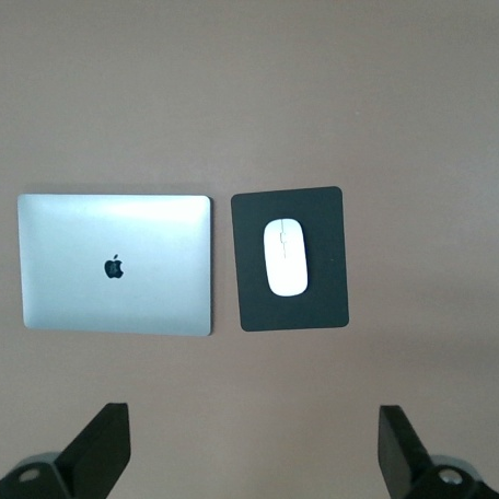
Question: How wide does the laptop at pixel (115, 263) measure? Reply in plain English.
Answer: The breadth of the laptop at pixel (115, 263) is about 21.1 cm.

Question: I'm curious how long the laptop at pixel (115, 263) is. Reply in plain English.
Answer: Judging from the image, the laptop at pixel (115, 263) is about 30.4 cm long.

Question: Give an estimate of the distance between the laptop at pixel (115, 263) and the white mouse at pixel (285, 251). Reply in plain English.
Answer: The distance separating the laptop at pixel (115, 263) and the white mouse at pixel (285, 251) is roughly 26.2 cm.

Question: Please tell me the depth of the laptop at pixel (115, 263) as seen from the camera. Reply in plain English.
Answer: The depth of the laptop at pixel (115, 263) is 64.6 cm.

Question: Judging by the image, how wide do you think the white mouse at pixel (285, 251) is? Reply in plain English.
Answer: The width across the white mouse at pixel (285, 251) works out to 5.7 cm.

